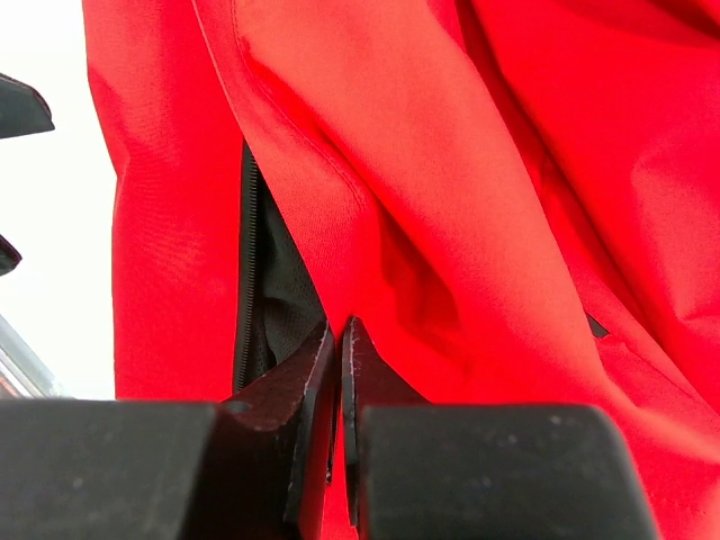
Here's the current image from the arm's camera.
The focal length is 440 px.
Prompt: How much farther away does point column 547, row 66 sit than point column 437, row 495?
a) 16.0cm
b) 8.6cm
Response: a) 16.0cm

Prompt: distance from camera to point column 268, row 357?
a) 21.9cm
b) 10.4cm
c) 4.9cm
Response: a) 21.9cm

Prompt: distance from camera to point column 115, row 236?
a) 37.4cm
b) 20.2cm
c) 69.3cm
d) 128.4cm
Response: b) 20.2cm

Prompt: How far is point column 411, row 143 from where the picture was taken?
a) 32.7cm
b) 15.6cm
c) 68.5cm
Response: b) 15.6cm

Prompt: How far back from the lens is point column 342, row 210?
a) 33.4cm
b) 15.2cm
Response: b) 15.2cm

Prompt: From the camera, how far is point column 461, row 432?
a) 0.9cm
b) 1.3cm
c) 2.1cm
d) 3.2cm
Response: d) 3.2cm

